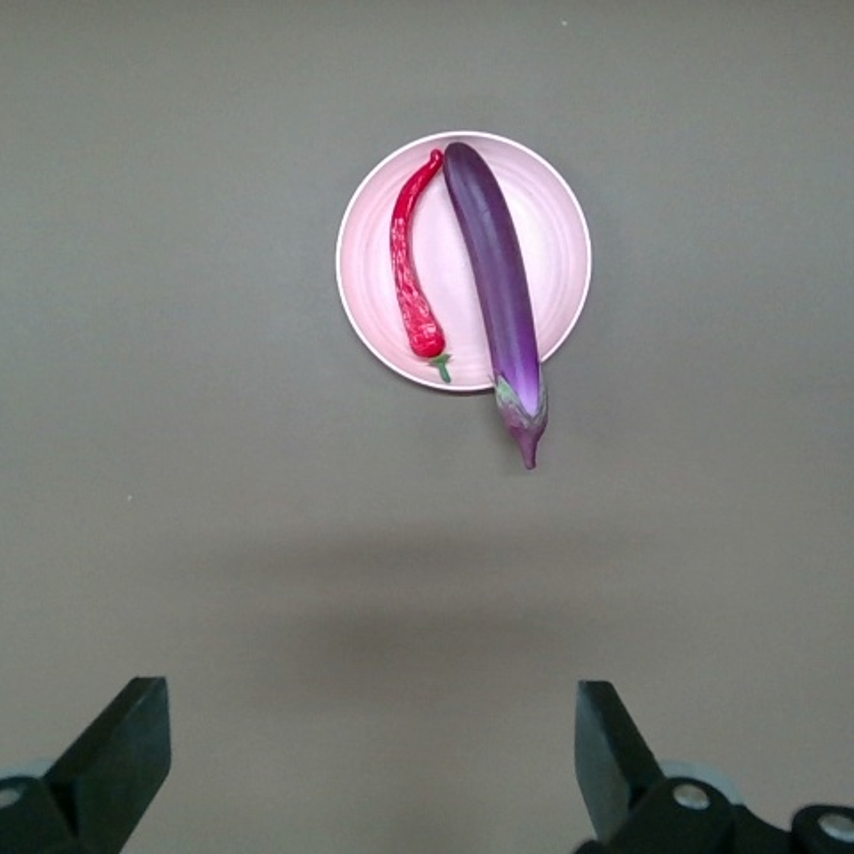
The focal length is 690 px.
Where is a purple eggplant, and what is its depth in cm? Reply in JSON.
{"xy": [474, 187], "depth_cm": 50.4}
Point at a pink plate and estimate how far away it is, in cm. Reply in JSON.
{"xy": [545, 209], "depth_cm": 53.9}
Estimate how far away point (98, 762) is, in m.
0.117
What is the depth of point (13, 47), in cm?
54.5
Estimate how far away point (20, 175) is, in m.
0.554
